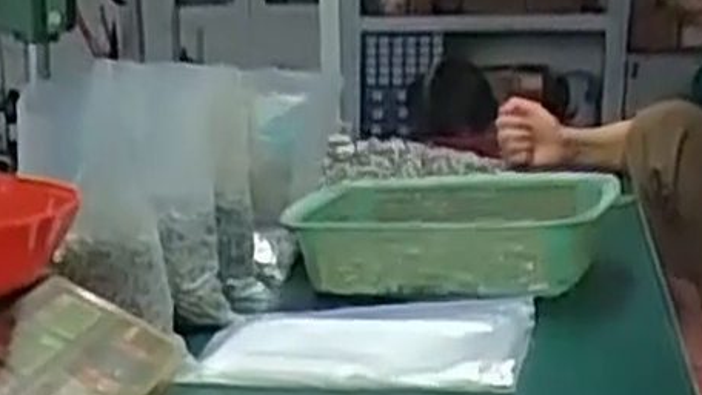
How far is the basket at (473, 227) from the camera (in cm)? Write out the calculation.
Edge pixels: (282, 215), (604, 215)
Actual size ~ 30.7 cm
Apparent size = 604 - 282 = 322 px
Focal length ~ 1230 px
Distance from the camera = focal length * actual size / apparent size = 1230 * 30.7 / 322 = 117.3 cm
